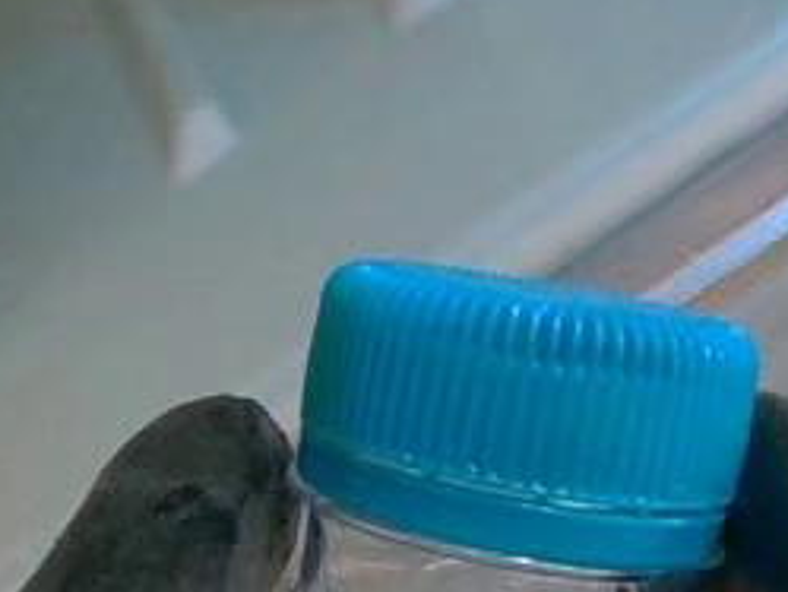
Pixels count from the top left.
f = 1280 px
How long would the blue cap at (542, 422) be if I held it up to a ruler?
2.9 cm
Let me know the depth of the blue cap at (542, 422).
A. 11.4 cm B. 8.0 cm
B
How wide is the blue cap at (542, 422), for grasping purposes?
1.7 cm
